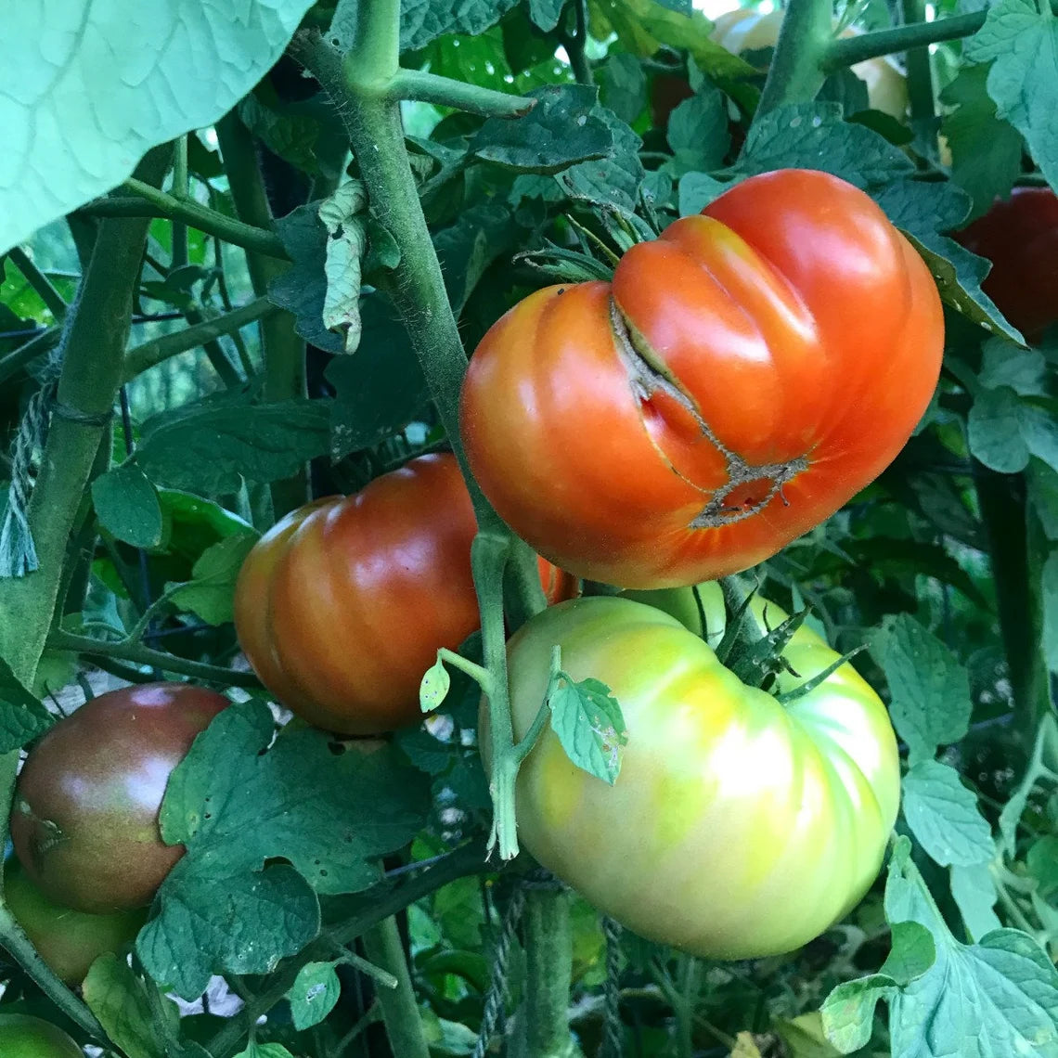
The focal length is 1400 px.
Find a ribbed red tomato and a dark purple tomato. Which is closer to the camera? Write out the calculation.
Ribbed red tomato: at (705, 385), depth ≈ 26.6 cm
Dark purple tomato: at (106, 795), depth ≈ 35.9 cm
Depths: 26.6 < 35.9
Closer: ribbed red tomato
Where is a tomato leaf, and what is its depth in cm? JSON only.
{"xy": [263, 826], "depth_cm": 35.7}
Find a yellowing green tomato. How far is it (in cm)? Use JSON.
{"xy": [704, 780], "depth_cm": 28.5}
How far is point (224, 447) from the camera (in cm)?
37.2
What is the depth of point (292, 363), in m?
0.44
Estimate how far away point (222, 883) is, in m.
0.35
